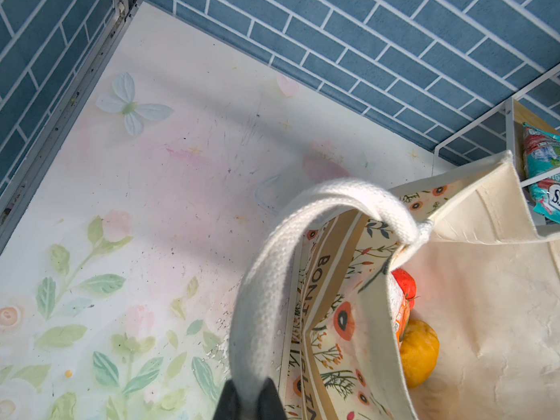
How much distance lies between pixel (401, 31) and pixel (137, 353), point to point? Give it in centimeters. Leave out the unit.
65.7

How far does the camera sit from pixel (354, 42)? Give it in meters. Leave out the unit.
0.568

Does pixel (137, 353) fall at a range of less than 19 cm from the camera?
No

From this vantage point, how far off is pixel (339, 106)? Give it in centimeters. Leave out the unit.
64.6

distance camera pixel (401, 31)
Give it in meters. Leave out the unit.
0.543

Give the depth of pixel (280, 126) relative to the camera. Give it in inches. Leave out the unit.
21.9

